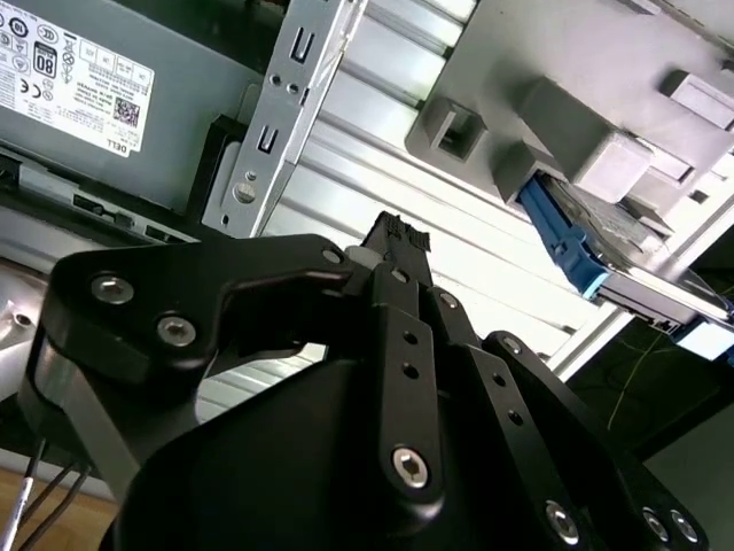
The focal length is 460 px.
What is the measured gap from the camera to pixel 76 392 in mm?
71

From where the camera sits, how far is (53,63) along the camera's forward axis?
18.2cm

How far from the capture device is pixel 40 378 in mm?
77

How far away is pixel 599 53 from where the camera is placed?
0.994ft

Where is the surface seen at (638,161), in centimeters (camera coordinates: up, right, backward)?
(5.1, 12.4, -20.4)

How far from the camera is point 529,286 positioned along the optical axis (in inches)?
16.50

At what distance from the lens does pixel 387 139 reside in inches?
13.79

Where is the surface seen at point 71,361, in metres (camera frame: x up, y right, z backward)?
(-0.014, -0.046, -0.070)

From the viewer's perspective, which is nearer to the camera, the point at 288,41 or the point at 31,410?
the point at 31,410

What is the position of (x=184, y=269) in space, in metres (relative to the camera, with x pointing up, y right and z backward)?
(0.001, -0.034, -0.085)

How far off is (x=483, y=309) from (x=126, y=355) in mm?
399

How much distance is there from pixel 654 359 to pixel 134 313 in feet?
5.861

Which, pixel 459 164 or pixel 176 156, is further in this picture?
pixel 459 164

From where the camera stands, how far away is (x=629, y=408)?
5.406 feet

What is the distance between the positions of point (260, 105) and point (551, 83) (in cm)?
21.8

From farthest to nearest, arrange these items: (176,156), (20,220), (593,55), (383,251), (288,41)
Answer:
(20,220) → (593,55) → (176,156) → (288,41) → (383,251)

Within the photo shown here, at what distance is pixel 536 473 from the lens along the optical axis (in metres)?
0.072

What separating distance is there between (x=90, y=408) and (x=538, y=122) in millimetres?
294

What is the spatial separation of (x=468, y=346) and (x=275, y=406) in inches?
1.92

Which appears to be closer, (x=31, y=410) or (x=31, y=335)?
(x=31, y=410)

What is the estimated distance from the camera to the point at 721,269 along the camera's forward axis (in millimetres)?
1091

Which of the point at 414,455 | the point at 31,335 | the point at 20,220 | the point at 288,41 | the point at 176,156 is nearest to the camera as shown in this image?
the point at 414,455

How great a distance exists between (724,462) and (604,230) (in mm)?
1781
